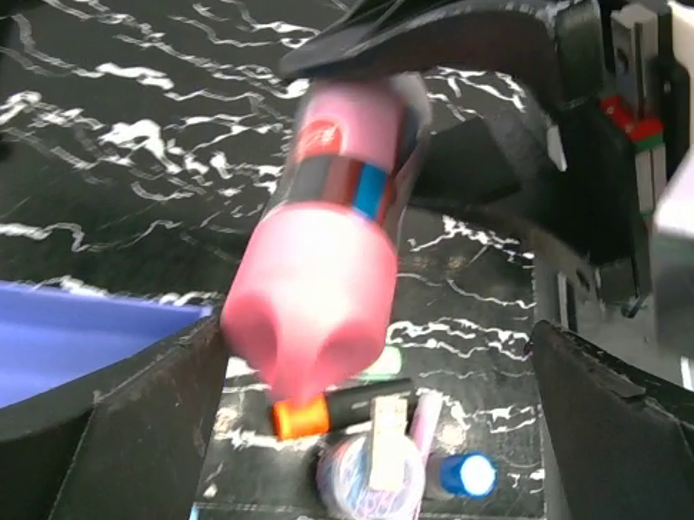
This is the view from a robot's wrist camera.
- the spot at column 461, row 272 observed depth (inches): 19
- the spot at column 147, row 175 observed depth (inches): 17
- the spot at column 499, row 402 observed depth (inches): 18
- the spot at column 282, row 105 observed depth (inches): 19
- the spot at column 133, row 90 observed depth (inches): 17
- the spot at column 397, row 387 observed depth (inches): 16
